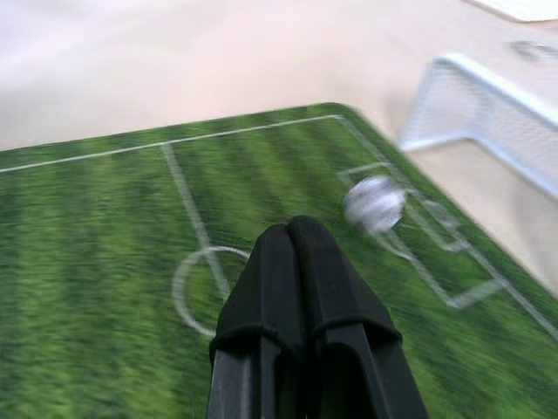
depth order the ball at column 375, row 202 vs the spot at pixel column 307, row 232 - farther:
the ball at column 375, row 202
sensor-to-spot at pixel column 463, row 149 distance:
21cm
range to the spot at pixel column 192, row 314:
12cm
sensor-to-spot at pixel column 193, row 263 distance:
13cm
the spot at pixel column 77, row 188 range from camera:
15cm
